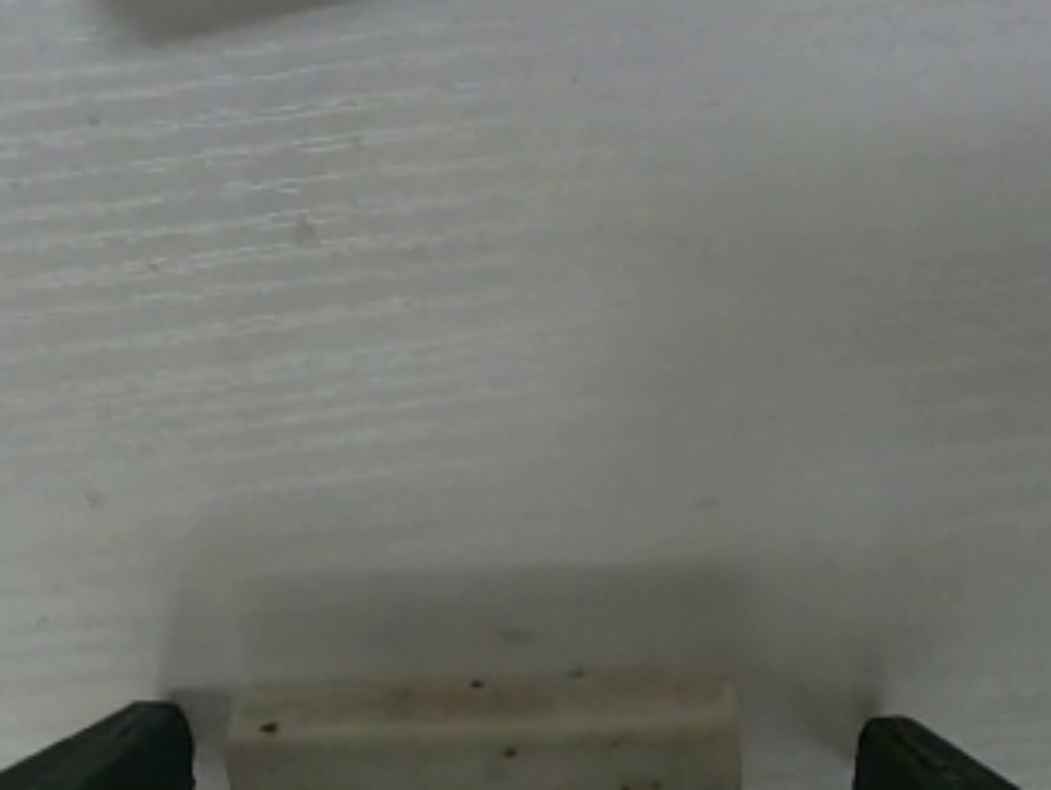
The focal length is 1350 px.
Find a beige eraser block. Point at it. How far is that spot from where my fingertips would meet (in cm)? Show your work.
Where the fingertips would meet: pixel (513, 738), depth ≈ 14.9 cm
Beige eraser block: pixel (465, 777), depth ≈ 14.2 cm
Ahead = object depth - fingertip depth = 14.2 - 14.9 = -0.7 cm
Right of the fingertips ≈ -0.5 cm
Down from the fingertips ≈ 0.3 cm
Distance = √(ahead² + right² + down²) = √((-0.7)² + (-0.5)² + 0.3²) = 0.9 cm
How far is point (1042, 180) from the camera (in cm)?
12.6
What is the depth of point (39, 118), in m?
0.12
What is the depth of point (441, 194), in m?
0.13
